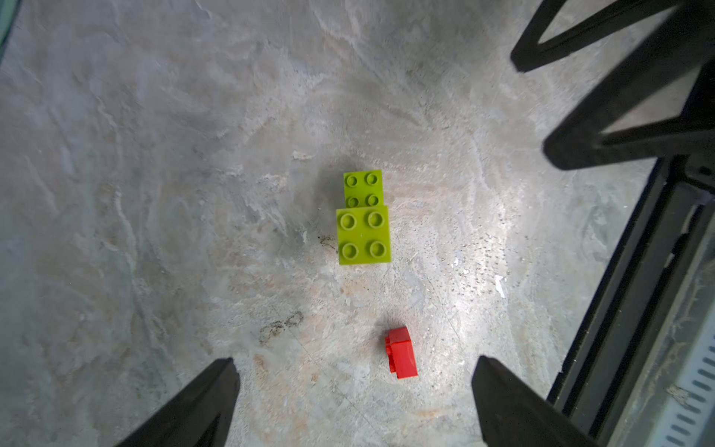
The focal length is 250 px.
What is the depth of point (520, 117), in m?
0.248
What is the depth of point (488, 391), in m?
0.084
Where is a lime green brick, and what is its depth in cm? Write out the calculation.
Pixel: (363, 224)
Endpoints: (337, 237), (389, 233)
Span in pixels = √((389 − 337)² + (237 − 233)²) = 52 px
True span ≈ 3.3 cm
Depth = focal length × true span / span in pixels = 250 × 3.3 / 52 = 15.9 cm
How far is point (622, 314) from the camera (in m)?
0.241
